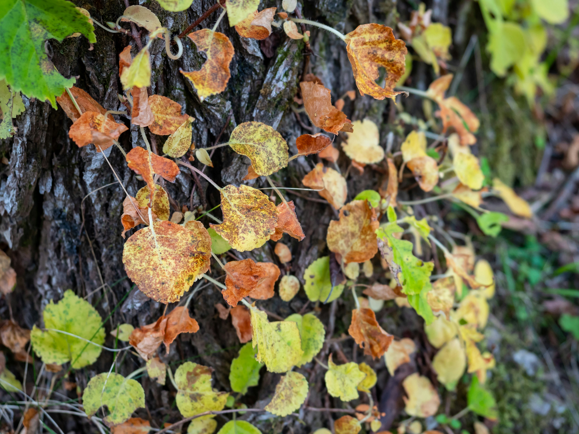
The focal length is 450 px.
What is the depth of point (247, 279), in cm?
21.8
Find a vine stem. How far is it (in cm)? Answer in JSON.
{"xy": [320, 26], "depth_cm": 22.0}
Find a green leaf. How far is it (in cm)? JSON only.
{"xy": [72, 324], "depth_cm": 25.9}
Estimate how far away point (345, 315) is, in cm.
28.0
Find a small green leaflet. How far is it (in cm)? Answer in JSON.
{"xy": [113, 397], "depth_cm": 24.0}
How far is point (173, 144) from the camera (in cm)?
21.5
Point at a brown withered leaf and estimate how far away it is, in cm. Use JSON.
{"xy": [374, 57], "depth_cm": 21.9}
